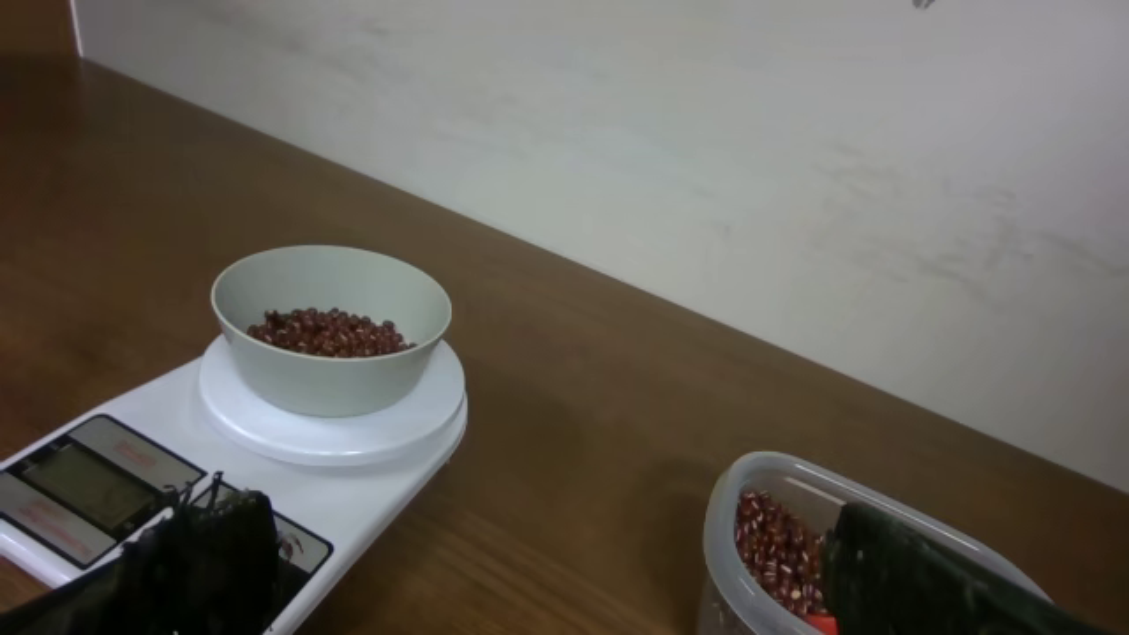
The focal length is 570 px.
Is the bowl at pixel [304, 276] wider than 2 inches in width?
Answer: Yes.
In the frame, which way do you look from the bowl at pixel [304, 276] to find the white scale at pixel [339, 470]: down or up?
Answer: down
